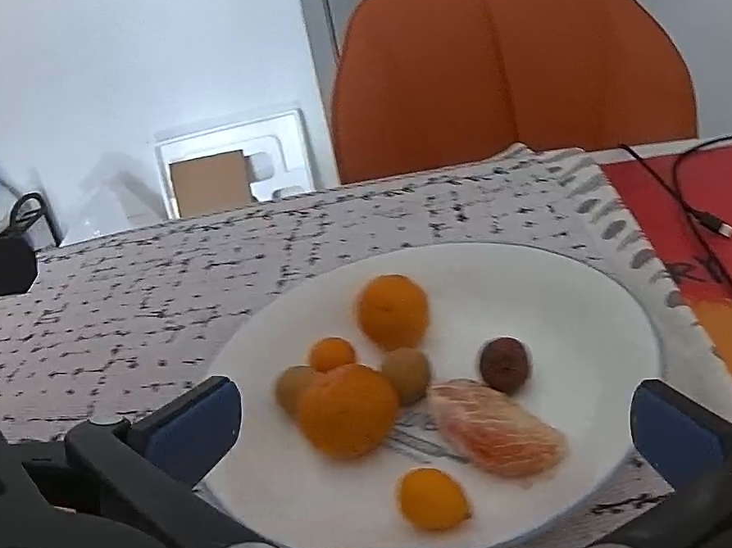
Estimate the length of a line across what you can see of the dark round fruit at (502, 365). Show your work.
Actual size ~ 2.4 cm
Opposite edges: (479, 361), (531, 370)
Apparent size = sqrt((531 - 479)**2 + (370 - 361)**2) = 53 px
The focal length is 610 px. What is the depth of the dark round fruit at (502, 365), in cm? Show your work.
Depth = focal length * actual size / apparent size = 610 * 2.4 / 53 = 27.6 cm
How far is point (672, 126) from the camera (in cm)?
74.2
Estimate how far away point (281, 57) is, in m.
1.659
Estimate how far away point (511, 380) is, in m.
0.269
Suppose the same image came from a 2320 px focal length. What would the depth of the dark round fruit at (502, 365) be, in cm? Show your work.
Depth = focal length * actual size / apparent size = 2320 * 2.4 / 53 = 105.1 cm
